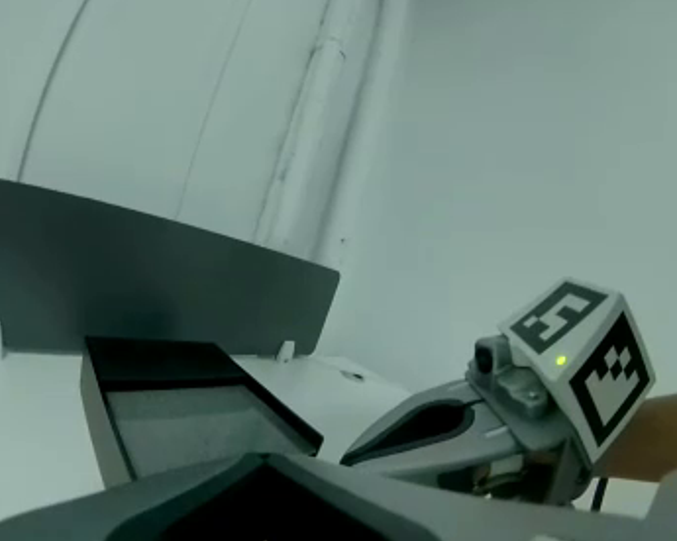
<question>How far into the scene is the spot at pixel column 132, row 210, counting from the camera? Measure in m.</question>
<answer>0.362</answer>
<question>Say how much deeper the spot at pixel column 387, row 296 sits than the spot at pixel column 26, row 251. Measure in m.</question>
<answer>0.717</answer>
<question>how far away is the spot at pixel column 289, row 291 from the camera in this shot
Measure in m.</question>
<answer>0.654</answer>
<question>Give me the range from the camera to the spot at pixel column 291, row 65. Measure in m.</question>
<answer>0.676</answer>
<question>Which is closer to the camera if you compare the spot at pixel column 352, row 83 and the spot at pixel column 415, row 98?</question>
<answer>spot at pixel column 352, row 83</answer>
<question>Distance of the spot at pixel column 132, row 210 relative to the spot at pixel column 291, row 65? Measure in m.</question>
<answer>0.561</answer>
